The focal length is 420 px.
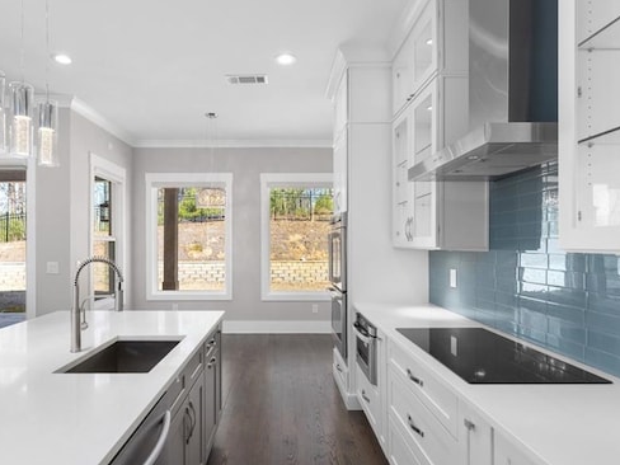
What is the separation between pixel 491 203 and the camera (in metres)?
2.58

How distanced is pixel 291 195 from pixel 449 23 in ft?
13.1

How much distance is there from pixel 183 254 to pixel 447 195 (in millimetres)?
4682

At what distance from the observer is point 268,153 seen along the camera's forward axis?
20.6 ft

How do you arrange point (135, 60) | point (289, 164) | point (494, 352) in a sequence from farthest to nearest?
point (289, 164) > point (135, 60) > point (494, 352)

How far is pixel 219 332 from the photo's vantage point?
111 inches

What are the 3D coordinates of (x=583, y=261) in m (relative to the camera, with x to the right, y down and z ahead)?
(1.08, 0.12, 1.77)

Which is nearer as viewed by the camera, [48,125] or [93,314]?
[48,125]

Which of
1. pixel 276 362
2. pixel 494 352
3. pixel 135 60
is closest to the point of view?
pixel 494 352

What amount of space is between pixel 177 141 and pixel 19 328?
432cm

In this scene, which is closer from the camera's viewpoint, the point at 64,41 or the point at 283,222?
the point at 64,41

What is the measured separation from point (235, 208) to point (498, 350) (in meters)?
4.74

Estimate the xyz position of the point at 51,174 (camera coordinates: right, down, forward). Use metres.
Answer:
(-2.68, -0.60, 4.24)

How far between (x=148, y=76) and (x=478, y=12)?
2.84 m

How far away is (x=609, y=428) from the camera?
1.16 m

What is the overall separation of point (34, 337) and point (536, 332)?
2.50 m

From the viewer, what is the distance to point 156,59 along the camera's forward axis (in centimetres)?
346

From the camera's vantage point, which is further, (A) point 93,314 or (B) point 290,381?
(B) point 290,381

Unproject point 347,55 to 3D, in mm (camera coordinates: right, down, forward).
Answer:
(284, -1386, 3409)

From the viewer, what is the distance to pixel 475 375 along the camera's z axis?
5.20 ft

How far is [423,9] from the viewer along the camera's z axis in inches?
107

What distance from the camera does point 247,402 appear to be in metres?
3.54

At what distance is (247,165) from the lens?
6.23 meters
